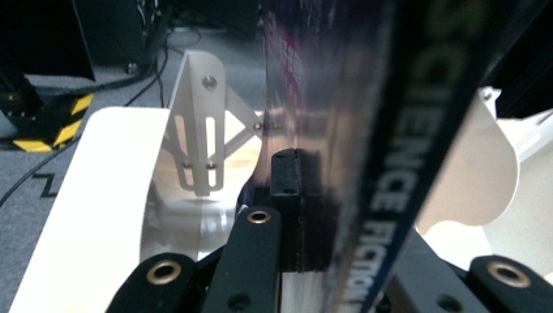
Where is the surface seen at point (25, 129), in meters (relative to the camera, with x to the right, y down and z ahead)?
(-0.930, -0.101, 1.040)

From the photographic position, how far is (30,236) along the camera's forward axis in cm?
83.1

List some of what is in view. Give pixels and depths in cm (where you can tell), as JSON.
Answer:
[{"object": "rack", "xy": [198, 123], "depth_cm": 21.4}, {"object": "magazine", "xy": [352, 131]}]

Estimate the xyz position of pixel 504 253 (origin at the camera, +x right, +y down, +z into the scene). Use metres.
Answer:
(0.243, 0.103, 0.300)

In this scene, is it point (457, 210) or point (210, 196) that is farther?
point (210, 196)

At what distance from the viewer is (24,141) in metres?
1.012

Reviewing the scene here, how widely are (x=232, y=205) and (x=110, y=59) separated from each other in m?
1.410

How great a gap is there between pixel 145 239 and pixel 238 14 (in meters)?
1.697

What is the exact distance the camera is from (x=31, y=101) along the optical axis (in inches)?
42.46

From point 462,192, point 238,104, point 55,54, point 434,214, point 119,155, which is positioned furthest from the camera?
point 55,54

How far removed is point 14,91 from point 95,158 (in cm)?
102.7

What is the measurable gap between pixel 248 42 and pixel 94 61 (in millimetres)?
841

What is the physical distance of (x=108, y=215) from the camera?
274 millimetres

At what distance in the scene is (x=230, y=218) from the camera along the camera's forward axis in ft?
0.953

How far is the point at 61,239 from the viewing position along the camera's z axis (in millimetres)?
254

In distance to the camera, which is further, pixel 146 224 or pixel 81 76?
pixel 81 76

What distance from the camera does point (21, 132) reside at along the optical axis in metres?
1.032

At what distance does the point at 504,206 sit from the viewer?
0.649 feet
